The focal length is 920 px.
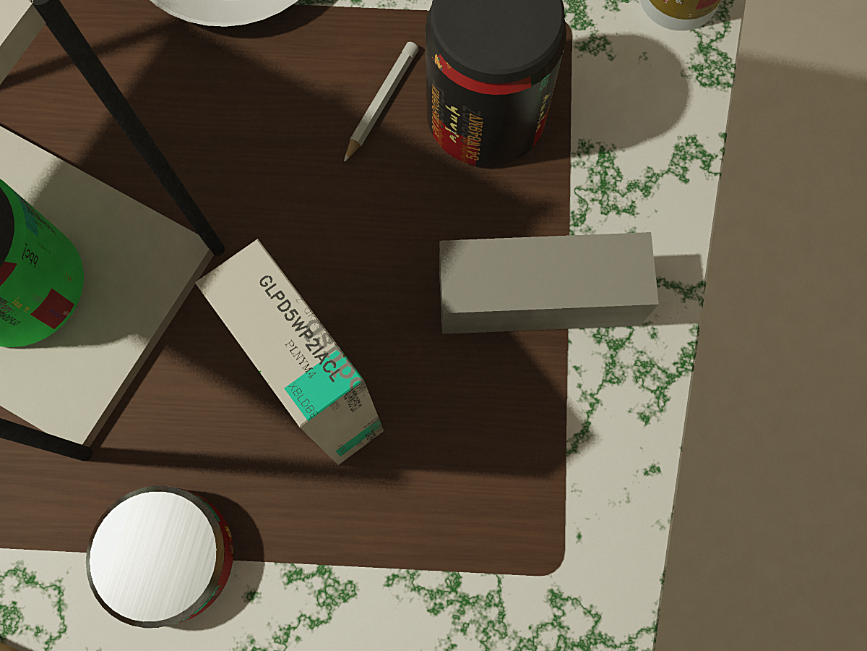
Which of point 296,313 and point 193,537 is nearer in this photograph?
point 296,313

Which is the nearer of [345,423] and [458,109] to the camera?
[345,423]

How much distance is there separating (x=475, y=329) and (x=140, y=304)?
0.228 metres

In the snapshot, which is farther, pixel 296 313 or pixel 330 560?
pixel 330 560

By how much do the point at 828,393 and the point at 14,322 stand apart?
1215 mm

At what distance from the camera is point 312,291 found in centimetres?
64.0

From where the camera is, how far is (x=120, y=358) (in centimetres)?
61.5

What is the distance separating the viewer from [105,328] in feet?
2.033

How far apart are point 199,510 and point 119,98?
0.259 m

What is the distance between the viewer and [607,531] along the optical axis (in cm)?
60.0

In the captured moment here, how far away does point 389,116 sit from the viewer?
2.206 ft

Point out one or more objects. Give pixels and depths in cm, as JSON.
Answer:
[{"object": "pencil", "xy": [381, 98], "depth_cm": 66.6}, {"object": "block", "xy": [547, 283], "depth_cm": 58.4}]

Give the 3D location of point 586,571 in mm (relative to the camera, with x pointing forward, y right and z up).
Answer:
(594, 99, -159)

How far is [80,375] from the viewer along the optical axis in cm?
61.2

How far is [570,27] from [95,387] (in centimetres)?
42.8

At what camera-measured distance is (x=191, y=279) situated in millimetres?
632

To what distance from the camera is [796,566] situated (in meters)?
1.352

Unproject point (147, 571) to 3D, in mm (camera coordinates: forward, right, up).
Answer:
(560, -174, -149)
